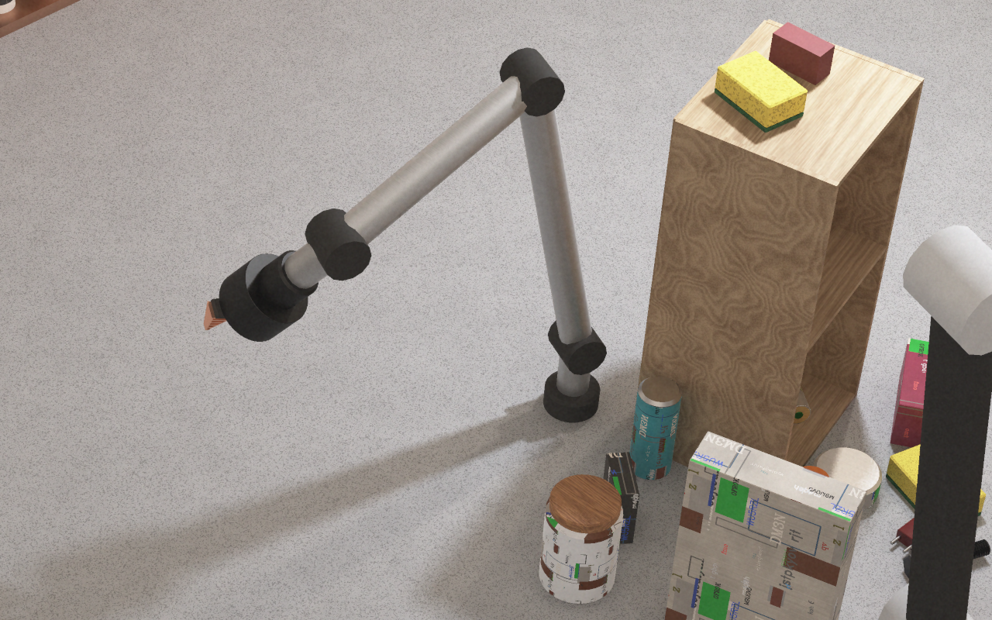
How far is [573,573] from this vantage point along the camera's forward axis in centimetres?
291.7

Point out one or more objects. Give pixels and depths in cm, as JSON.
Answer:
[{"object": "jar", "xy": [580, 539], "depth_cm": 287.8}, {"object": "can", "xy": [655, 427], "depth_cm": 304.8}]

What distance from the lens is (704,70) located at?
12.288ft

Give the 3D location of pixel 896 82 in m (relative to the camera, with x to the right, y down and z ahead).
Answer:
(0.458, -0.260, 2.901)

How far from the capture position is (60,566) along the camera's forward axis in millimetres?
2956

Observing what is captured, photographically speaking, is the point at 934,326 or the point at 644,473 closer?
the point at 934,326

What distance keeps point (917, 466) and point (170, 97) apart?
47.88 inches

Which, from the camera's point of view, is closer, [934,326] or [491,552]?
[934,326]

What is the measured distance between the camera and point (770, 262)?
2868 millimetres

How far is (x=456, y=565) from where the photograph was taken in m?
2.992

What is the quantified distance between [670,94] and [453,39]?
337mm

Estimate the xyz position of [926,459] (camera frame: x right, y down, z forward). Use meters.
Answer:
(0.429, 0.149, 2.529)

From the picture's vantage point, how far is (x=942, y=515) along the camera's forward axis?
2.569 m

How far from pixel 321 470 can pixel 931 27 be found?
51.99 inches

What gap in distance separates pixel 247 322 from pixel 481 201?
2.572ft

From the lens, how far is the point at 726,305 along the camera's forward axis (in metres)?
2.943

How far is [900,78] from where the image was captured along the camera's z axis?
114.44 inches
